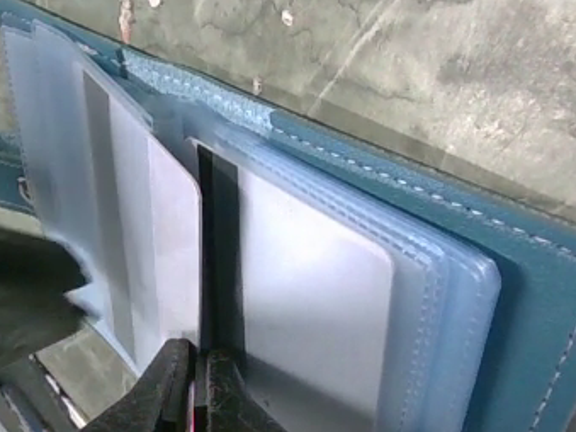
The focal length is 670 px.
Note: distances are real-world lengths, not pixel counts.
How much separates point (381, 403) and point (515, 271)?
0.04 metres

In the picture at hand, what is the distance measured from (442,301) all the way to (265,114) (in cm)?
4.4

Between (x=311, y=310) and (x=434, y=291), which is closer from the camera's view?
(x=434, y=291)

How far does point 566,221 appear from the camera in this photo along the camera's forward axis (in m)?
0.09

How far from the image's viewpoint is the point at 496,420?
10.2 centimetres

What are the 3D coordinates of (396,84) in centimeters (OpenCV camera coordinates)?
(1.5, -1.9, 9.9)

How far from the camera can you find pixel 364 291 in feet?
0.35

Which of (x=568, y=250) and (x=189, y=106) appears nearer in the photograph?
(x=568, y=250)

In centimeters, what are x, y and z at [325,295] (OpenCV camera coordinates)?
(0.6, 1.3, 11.3)

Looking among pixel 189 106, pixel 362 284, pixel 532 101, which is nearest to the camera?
pixel 532 101

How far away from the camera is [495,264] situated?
9.1 cm

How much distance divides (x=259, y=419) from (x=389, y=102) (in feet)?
0.16

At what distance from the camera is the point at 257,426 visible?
3.56 inches

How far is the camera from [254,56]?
117 mm

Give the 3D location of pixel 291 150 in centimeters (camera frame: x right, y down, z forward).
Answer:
(0.0, -1.1, 11.4)

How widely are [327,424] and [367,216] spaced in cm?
4.7

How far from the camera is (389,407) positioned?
0.11 m

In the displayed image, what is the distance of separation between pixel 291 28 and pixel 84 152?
7.2 centimetres

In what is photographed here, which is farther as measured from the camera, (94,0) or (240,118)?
(94,0)

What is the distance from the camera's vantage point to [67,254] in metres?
0.16

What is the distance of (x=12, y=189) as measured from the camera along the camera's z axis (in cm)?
20.0

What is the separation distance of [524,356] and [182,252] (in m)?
0.07

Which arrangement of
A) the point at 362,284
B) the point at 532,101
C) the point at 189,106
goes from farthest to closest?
the point at 189,106 → the point at 362,284 → the point at 532,101
